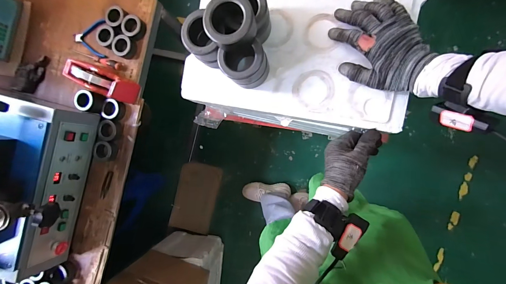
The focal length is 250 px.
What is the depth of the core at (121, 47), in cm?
80.3
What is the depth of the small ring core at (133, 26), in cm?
81.8
